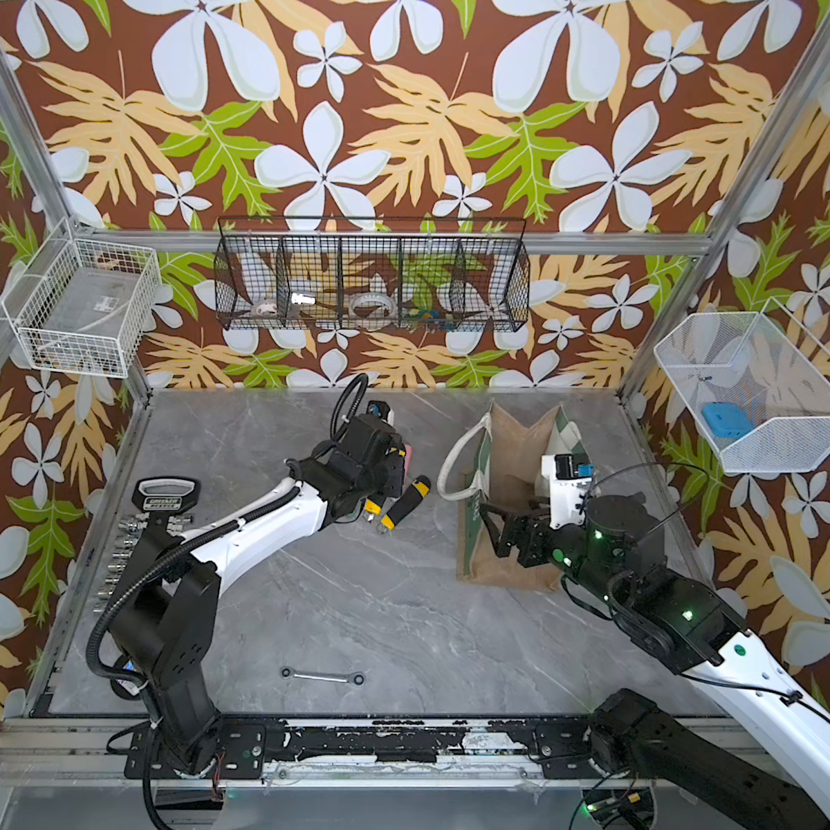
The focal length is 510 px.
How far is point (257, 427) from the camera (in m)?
1.16
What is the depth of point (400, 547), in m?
0.97
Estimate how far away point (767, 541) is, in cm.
83.3
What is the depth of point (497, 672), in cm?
83.2
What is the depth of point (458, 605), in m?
0.90
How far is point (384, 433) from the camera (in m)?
0.68
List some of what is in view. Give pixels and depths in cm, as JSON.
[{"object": "blue object in basket", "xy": [726, 420], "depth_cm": 81.8}, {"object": "white mesh basket", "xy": [765, 395], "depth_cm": 83.3}, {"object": "black wire basket", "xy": [413, 272], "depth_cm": 97.9}]
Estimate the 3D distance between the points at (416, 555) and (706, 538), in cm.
57.5
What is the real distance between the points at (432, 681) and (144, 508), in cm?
63.0
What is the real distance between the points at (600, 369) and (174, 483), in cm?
101.5
